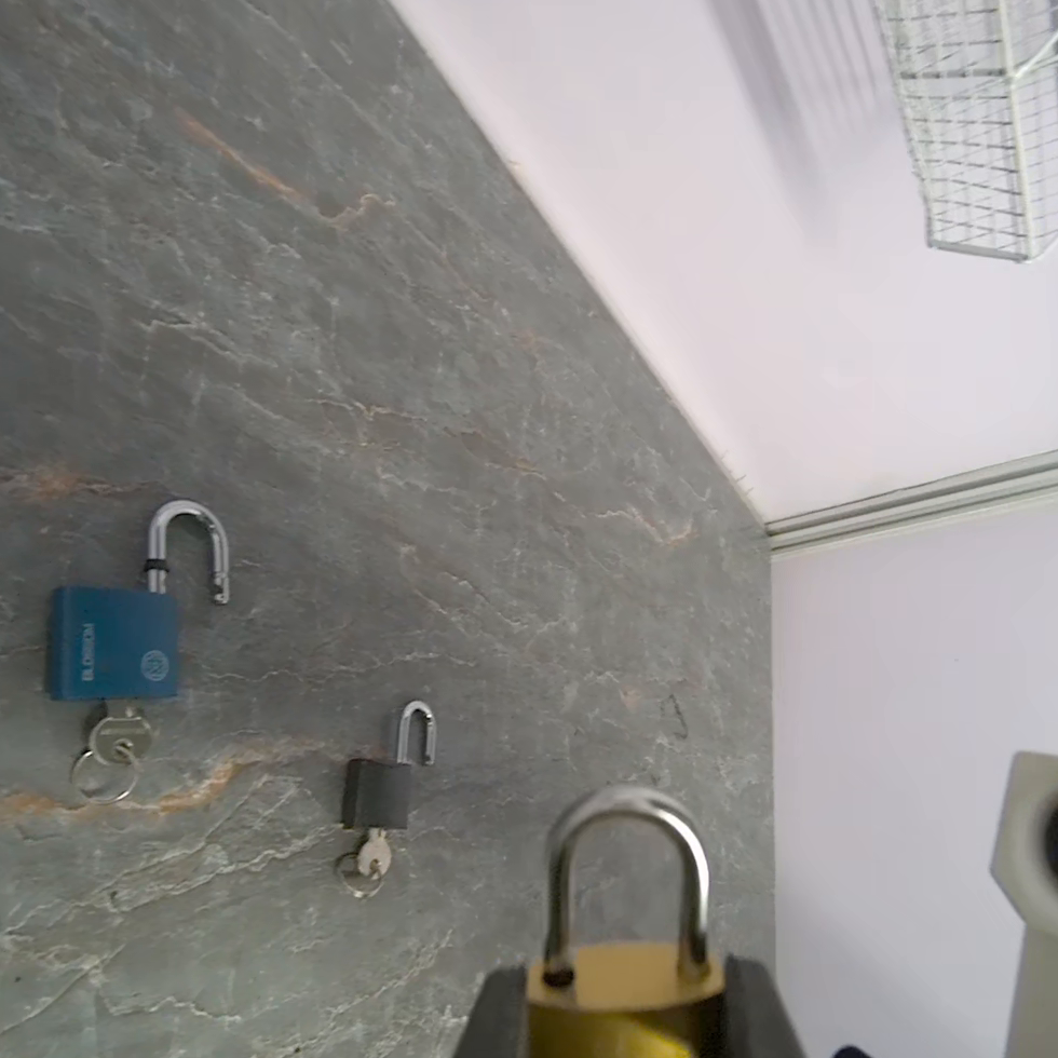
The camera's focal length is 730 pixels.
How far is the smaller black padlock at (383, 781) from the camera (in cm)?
35.2
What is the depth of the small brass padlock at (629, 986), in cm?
9.0
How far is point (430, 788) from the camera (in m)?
0.370
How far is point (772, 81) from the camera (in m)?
0.509
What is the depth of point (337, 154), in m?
0.384
